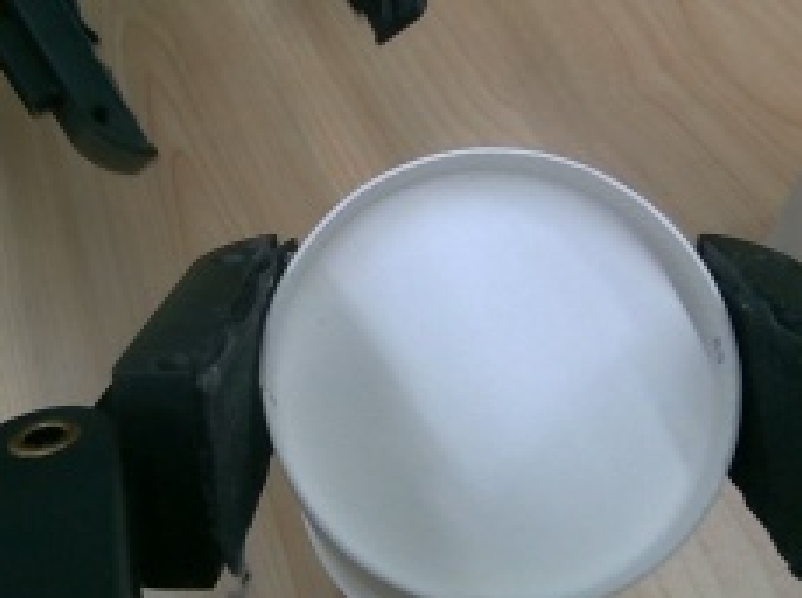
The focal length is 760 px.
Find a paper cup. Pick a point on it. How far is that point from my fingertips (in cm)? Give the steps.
Where the fingertips would meet: at (485, 295), depth ≈ 11.2 cm
Paper cup: at (502, 379), depth ≈ 8.3 cm
Ahead = object depth - fingertip depth = 8.3 - 11.2 = -2.9 cm
Right of the fingertips ≈ 0.0 cm
Down from the fingertips ≈ 0.8 cm
Straight-line distance = √(ahead² + right² + down²) = √((-2.9)² + 0.0² + 0.8²) = 3.0 cm
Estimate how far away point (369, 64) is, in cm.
32.9
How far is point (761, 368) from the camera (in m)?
0.081
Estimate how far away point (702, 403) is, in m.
0.082
